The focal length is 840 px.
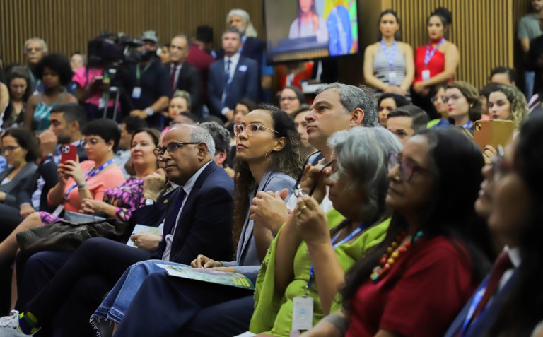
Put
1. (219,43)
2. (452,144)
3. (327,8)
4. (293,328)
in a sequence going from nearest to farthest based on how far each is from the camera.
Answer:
(452,144), (293,328), (327,8), (219,43)

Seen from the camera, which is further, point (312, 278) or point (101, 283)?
point (101, 283)

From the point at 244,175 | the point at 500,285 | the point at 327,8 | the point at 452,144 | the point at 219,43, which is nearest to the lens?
the point at 500,285

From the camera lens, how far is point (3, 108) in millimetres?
8250

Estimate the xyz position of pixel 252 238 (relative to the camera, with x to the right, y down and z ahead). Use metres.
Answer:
(-0.08, 0.29, 3.51)

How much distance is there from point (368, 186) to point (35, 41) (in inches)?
302

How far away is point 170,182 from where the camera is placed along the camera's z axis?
15.5 feet

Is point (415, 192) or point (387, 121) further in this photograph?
point (387, 121)

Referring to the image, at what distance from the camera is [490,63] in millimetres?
7789

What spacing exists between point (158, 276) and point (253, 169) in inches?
32.1

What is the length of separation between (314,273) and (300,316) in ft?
0.59

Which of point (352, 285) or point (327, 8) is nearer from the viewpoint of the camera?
point (352, 285)

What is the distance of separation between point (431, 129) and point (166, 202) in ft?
8.34

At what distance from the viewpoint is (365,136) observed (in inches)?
101

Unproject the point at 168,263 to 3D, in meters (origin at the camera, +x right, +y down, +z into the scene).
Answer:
(-0.42, 0.39, 3.47)

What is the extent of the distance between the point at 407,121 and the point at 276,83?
164 inches

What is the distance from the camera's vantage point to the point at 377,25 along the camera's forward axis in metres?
7.90

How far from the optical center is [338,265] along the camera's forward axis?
241 centimetres

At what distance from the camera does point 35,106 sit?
8.06 meters

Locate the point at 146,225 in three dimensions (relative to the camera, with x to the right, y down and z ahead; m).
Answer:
(-0.67, 0.31, 4.52)

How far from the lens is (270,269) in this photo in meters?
2.84

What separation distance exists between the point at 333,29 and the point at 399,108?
2.95 meters

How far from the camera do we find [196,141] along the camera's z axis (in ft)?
13.5
